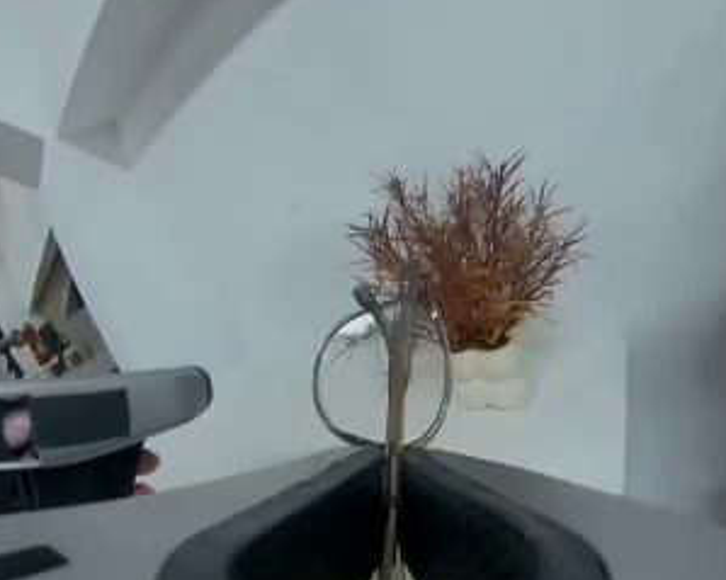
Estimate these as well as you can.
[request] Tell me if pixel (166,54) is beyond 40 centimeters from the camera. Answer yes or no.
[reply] Yes
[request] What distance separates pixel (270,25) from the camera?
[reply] 45.5 centimeters
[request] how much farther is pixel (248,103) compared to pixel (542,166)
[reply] 19.2 centimeters
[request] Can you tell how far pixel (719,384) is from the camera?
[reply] 32.4 centimeters
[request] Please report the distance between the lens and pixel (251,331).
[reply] 84.3 centimeters
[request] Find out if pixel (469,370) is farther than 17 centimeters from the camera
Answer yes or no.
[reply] Yes
